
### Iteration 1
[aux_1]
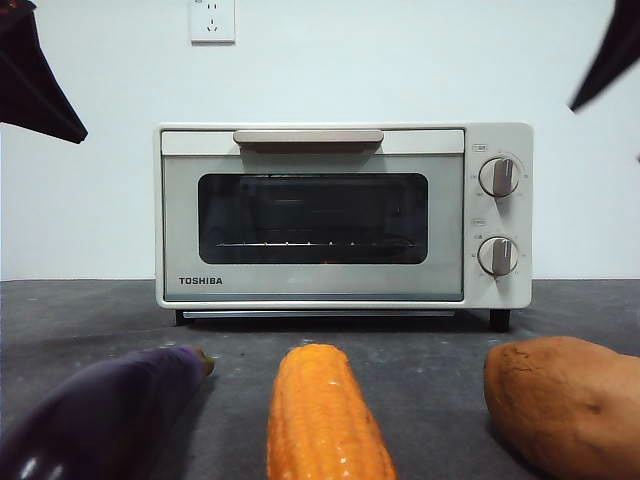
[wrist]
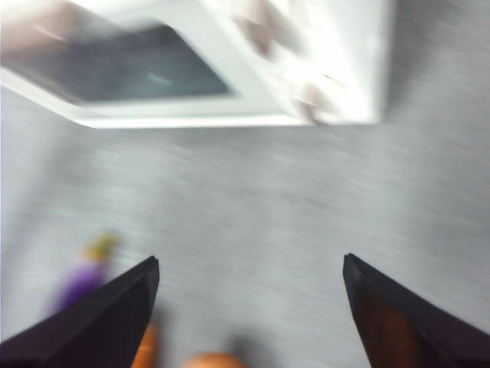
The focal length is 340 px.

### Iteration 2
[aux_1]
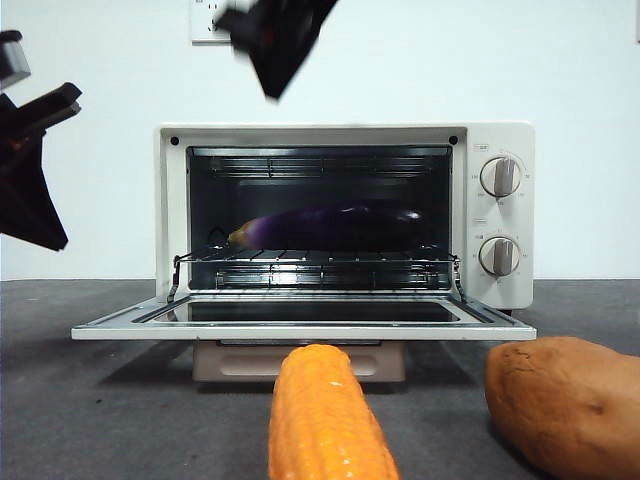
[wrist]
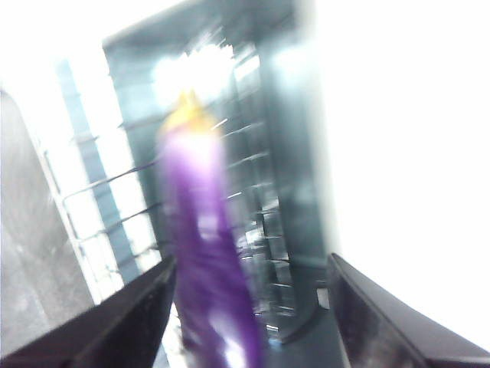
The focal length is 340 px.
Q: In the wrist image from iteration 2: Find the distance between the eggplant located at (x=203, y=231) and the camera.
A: The eggplant located at (x=203, y=231) sits 17.7 centimetres from the camera.
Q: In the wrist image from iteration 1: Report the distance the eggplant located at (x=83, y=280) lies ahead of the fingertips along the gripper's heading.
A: Only counting the approach direction, the eggplant located at (x=83, y=280) is forward of the fingertip plane by 22.8 centimetres.
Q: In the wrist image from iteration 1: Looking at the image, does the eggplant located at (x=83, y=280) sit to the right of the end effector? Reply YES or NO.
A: NO
